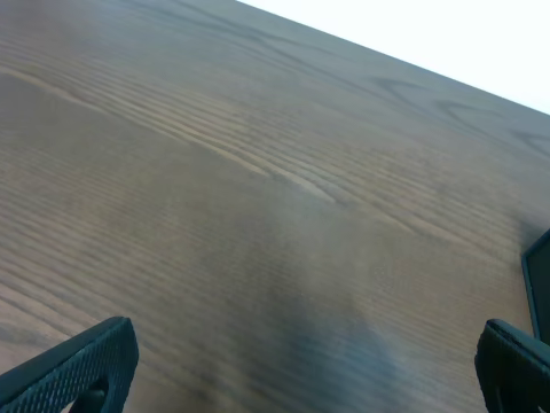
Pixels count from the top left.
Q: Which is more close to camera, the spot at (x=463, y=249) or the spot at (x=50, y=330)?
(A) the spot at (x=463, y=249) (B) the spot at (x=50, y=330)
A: B
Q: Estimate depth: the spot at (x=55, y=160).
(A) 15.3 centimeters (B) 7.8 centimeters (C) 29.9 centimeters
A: C
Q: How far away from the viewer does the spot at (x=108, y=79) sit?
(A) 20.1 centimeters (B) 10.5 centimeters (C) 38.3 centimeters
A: C
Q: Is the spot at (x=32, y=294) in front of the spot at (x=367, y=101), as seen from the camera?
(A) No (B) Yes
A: B
